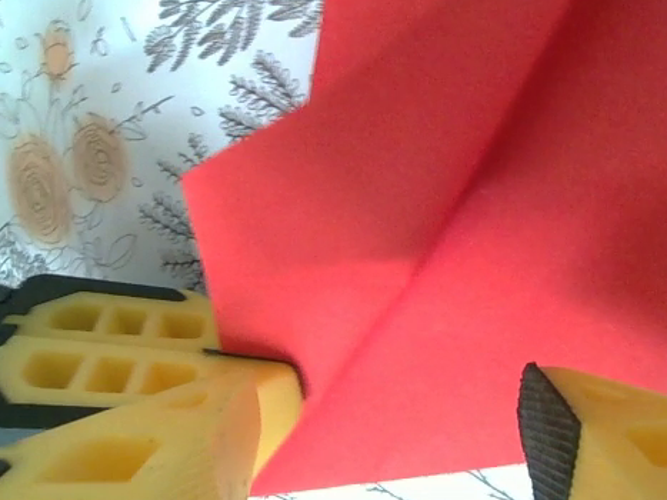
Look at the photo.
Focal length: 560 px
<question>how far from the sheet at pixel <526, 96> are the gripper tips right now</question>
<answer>6.1 centimeters</answer>
